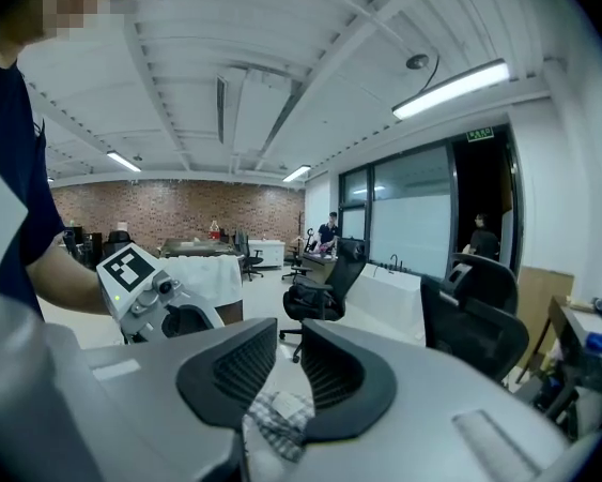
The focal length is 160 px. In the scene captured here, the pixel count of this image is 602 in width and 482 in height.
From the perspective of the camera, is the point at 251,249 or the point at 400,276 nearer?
the point at 400,276

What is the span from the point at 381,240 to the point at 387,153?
5.284 feet

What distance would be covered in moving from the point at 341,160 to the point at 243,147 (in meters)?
2.048

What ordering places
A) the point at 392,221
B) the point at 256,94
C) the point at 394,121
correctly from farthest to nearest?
the point at 392,221 > the point at 394,121 > the point at 256,94

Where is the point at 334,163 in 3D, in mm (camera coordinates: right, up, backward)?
(772, 1773, -3468)

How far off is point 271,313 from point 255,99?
8.650 feet

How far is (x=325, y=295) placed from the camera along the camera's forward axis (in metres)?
1.478

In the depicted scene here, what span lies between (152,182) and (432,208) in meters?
5.828

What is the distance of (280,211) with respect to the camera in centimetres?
463.1

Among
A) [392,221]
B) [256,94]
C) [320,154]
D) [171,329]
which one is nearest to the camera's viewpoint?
[171,329]

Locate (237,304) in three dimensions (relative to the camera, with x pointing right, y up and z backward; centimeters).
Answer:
(-34.1, -34.9, -80.8)

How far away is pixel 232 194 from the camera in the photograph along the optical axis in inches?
156.89

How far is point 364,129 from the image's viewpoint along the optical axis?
2278mm

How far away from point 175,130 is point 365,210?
381.1 centimetres

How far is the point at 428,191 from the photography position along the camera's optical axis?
2.092 m

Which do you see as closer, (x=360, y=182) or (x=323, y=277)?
(x=323, y=277)

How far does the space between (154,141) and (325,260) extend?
3697 millimetres

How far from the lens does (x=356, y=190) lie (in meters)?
3.511

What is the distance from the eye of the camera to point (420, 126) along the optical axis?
1689mm

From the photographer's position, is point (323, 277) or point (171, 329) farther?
point (323, 277)

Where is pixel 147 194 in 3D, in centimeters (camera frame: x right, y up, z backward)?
(-378.9, 116.2, -293.3)

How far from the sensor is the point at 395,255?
263.3cm

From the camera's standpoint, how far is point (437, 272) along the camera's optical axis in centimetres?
196.2
